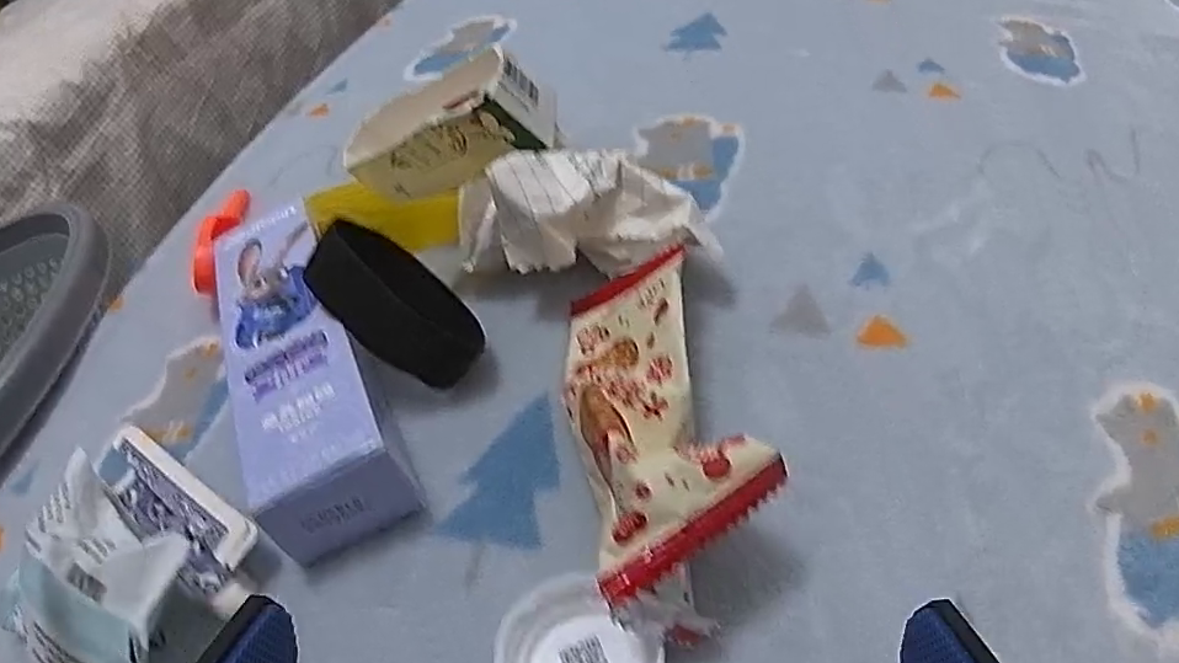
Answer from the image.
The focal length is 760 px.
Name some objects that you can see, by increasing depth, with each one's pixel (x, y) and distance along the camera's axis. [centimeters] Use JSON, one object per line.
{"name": "red cream snack packet", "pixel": [661, 493], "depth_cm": 15.6}
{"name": "purple box", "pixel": [324, 469], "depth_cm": 19.0}
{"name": "crumpled white paper", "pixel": [528, 212], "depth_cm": 22.7}
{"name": "orange plastic object", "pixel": [230, 213], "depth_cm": 33.2}

